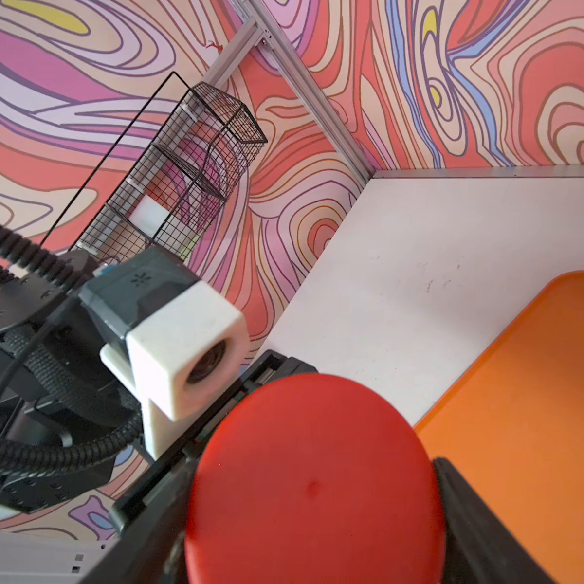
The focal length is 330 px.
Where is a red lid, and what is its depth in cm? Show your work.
Pixel: (314, 501)
Endpoints: (194, 479), (435, 479)
Size in pixels = 435 - 194 = 241 px
Physical size ≈ 5.7 cm
Distance = focal length × physical size / size in pixels = 330 × 5.7 / 241 = 7.8 cm
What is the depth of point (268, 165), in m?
0.730
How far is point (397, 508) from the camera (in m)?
0.074
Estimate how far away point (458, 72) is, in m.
0.494
